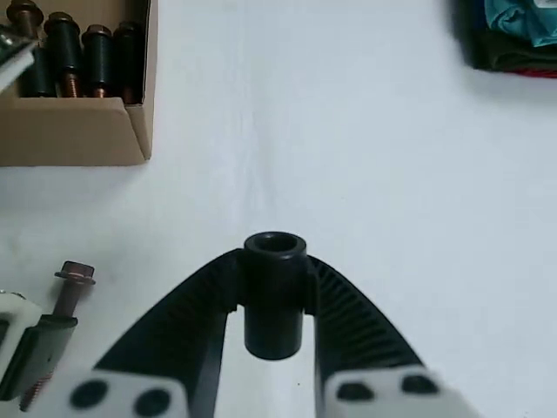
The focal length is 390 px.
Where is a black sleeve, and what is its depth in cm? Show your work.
Position in the image: (275, 305)
Edges: (276, 232), (282, 359)
Size in pixels = sqrt((282 - 276)^2 + (359 - 232)^2) = 127 px
Actual size ≈ 4.2 cm
Depth = focal length * actual size / size in pixels = 390 * 4.2 / 127 = 12.9 cm
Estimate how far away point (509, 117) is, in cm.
30.9
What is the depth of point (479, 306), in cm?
25.3
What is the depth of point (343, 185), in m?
0.266
